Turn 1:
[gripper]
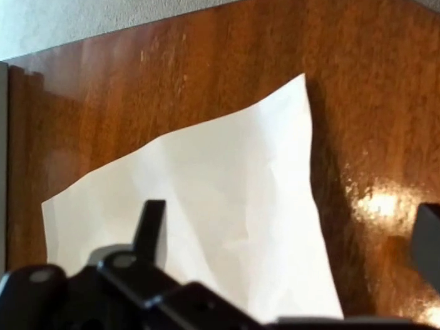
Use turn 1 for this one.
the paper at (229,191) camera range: 26.8 centimetres
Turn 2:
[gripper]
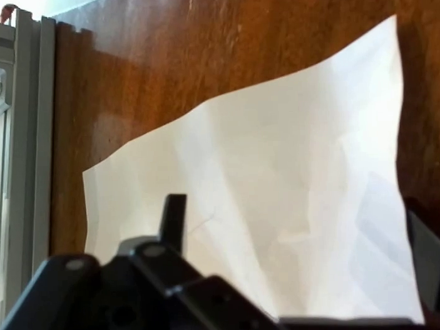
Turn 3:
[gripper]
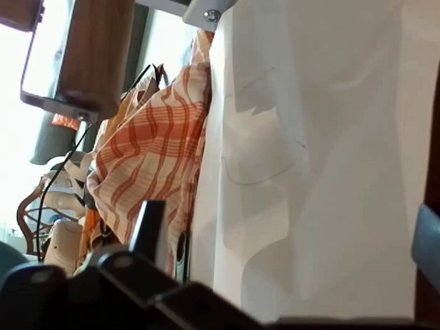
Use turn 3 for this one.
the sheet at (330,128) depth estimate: 25.2 centimetres
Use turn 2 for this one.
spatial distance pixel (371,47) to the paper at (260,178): 7.7 centimetres
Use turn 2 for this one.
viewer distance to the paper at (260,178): 22.6 centimetres
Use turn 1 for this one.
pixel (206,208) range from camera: 27.8 centimetres
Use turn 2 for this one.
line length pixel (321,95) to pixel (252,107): 4.1 centimetres
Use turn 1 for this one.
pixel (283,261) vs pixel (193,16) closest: pixel (283,261)
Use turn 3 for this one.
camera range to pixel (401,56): 23.0 centimetres
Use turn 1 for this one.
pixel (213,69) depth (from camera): 29.7 centimetres
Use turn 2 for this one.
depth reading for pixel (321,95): 20.8 centimetres
